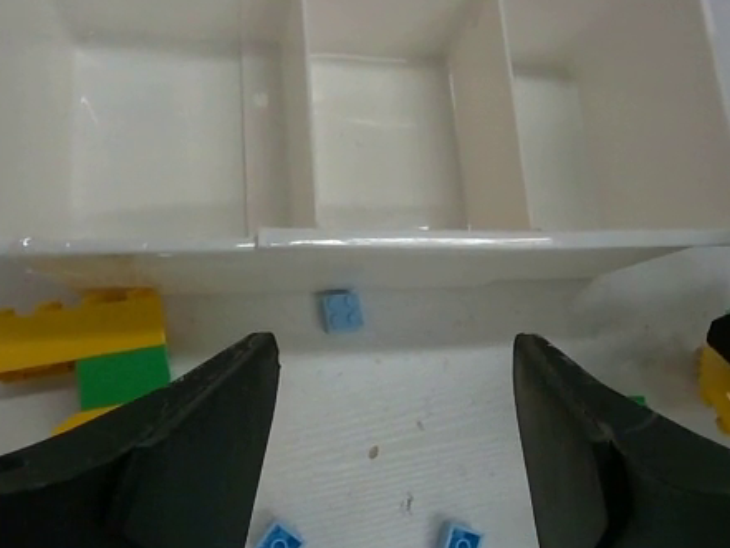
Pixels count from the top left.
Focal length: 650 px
Q: How far forward is the tray at [345, 237], measured from the fingertips along where the gripper points? Tell me briefly.
A: Approx. 2.3 inches.
Q: How far should the hand move laterally to line up with the tray at [345, 237]? Tell me briefly.
A: Probably 0.8 inches to the left.
